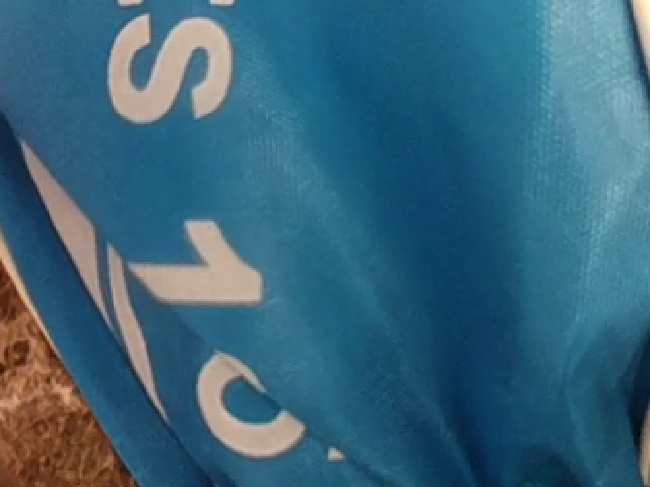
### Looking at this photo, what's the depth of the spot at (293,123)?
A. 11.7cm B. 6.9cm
B

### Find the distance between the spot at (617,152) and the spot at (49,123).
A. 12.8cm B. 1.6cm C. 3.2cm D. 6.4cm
D

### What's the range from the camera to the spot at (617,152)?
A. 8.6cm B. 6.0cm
B

